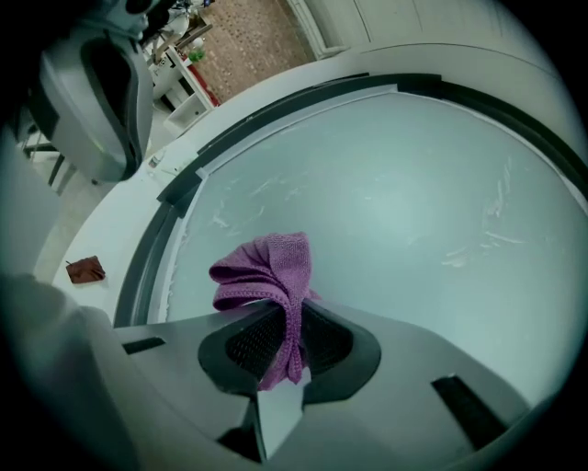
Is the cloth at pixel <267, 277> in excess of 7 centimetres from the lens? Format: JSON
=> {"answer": true}
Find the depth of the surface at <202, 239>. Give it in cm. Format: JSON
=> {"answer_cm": 32.4}
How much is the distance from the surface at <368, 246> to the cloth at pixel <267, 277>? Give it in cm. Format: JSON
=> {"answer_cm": 12.3}
